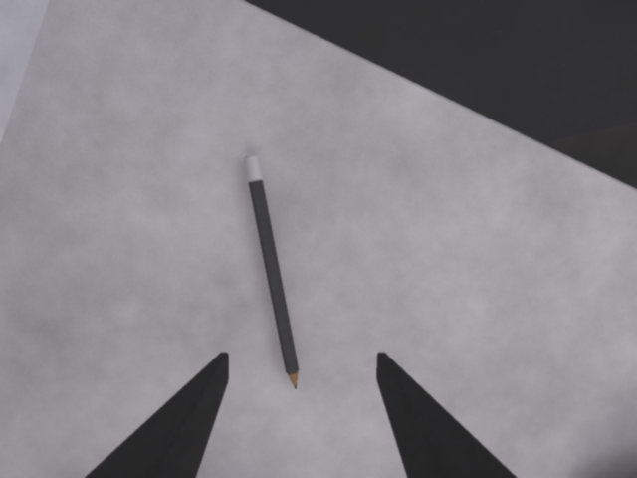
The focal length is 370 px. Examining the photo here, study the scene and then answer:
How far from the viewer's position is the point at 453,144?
0.729ft

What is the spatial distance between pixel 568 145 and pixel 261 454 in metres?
0.645

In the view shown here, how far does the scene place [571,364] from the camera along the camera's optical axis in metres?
0.242

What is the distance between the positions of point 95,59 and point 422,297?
0.240 meters

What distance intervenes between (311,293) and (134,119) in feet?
0.481

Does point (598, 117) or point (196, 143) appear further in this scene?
point (598, 117)

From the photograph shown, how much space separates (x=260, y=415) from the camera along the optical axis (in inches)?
9.40

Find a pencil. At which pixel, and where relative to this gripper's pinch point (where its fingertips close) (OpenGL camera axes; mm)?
(272, 266), offset (-22, 32, -78)

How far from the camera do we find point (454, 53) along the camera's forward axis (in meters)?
0.928

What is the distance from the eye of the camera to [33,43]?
0.677 feet

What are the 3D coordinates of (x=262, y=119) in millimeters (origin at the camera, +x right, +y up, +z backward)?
(-33, 70, -217)

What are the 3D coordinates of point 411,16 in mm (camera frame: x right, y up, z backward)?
(232, 554, -914)

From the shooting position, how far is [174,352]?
0.232 metres

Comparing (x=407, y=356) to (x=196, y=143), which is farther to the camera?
(x=407, y=356)

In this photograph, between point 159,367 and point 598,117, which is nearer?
point 159,367

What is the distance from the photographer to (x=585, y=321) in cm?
23.9

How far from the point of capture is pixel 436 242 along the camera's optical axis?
0.752ft

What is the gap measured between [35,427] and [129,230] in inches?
5.62
